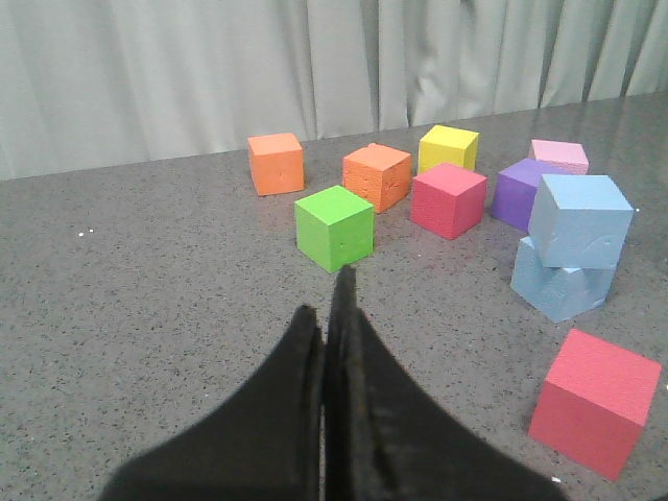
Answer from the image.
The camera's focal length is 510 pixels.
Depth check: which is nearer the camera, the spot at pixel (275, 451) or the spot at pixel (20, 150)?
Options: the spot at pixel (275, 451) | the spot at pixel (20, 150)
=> the spot at pixel (275, 451)
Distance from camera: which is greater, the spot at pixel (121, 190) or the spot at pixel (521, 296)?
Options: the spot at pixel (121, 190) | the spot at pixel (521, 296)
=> the spot at pixel (121, 190)
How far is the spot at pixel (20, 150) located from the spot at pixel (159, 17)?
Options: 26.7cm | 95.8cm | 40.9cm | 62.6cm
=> 26.7cm
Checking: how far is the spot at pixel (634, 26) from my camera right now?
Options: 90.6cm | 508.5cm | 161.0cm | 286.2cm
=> 90.6cm
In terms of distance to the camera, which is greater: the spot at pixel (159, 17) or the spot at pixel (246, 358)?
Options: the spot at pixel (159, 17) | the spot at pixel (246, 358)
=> the spot at pixel (159, 17)
